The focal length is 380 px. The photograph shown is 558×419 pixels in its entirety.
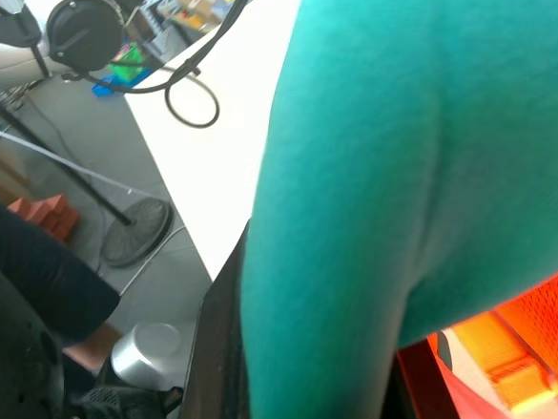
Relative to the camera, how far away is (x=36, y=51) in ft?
0.976

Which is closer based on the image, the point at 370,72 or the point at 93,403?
the point at 370,72

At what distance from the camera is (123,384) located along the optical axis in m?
0.424

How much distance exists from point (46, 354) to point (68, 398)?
0.050 metres

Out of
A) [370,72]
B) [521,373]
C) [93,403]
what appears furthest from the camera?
[93,403]

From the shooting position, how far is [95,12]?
0.295 meters

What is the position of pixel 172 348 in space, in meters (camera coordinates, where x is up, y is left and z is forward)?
(-0.165, 0.126, 0.443)

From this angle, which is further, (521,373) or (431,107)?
(521,373)

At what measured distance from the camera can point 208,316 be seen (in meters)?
0.068

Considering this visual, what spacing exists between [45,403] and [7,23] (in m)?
0.284

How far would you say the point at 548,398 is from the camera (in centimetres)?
19.6

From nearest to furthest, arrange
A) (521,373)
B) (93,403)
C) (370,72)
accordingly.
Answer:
(370,72), (521,373), (93,403)

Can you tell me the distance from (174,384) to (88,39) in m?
0.364

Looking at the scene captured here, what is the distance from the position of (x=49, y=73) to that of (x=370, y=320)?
0.358 metres

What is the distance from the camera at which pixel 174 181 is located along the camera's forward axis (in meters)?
0.502

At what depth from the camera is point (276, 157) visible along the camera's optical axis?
56mm

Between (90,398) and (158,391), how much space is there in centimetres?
7.2

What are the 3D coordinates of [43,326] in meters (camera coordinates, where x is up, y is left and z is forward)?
(-0.095, 0.191, 0.299)

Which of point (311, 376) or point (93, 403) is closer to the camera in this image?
point (311, 376)

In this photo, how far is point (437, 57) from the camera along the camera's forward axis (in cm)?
5.4

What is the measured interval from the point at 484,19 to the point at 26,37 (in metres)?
0.348

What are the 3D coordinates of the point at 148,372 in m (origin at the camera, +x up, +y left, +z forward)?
(-0.185, 0.148, 0.423)

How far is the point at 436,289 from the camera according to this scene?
6.6 centimetres
